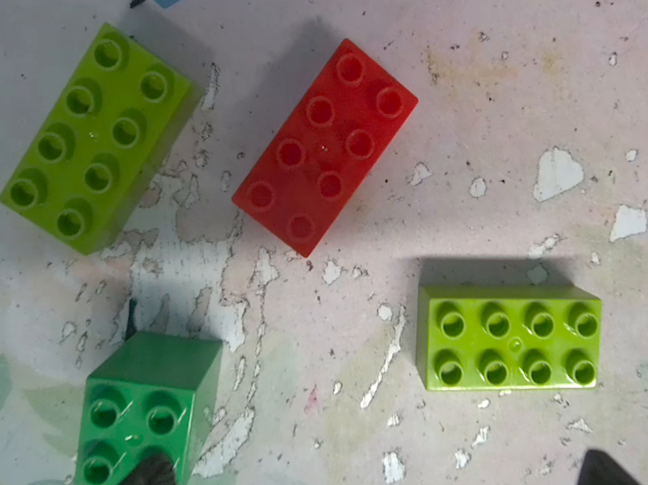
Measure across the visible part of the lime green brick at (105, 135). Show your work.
Real size ≈ 6.1 cm
Endpoints: (47, 231), (154, 56)
Size in the image = sqrt((154 - 47)^2 + (231 - 56)^2) = 205 px
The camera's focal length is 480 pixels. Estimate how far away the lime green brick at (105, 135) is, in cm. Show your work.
Depth = focal length * real size / size in the image = 480 * 6.1 / 205 = 14.3 cm
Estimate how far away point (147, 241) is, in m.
0.17
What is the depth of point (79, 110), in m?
0.15
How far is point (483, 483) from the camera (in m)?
0.19
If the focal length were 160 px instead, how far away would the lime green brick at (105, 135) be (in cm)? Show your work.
Depth = focal length * real size / size in the image = 160 * 6.1 / 205 = 4.8 cm
